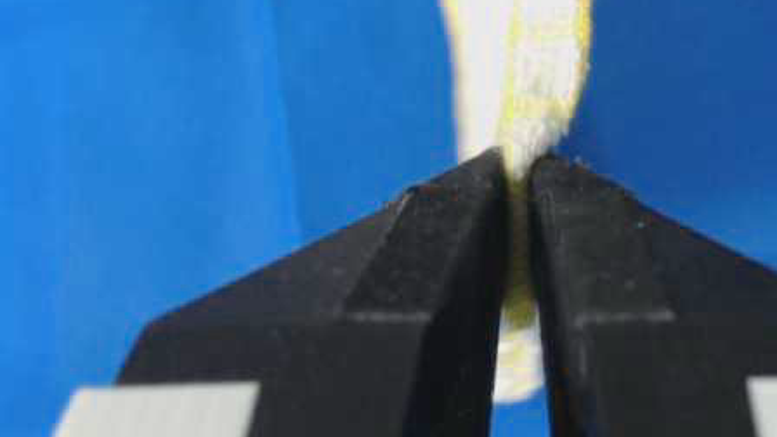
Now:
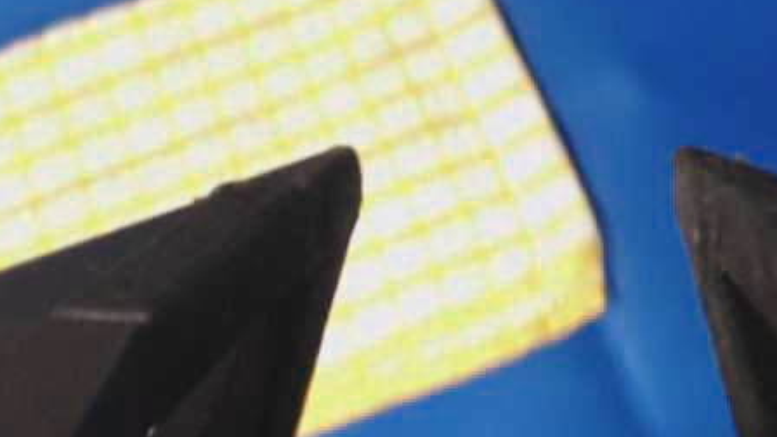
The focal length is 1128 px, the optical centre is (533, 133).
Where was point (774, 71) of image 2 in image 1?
out of view
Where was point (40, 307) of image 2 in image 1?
on the gripper
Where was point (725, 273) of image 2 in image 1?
on the gripper
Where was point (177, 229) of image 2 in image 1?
on the gripper
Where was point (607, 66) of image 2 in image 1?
out of view
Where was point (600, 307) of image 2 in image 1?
out of view
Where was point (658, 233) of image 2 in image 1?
out of view
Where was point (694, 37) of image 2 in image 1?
out of view
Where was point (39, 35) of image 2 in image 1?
out of view
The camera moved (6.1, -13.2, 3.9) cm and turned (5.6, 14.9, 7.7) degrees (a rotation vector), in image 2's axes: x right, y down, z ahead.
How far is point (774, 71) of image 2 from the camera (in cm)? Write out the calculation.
Same point in image 1: out of view, so can't triangulate
Depth ≈ 34.4 cm
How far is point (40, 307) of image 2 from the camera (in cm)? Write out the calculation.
Same point in image 1: it moves with the camera, so can't triangulate
Depth ≈ 8.8 cm
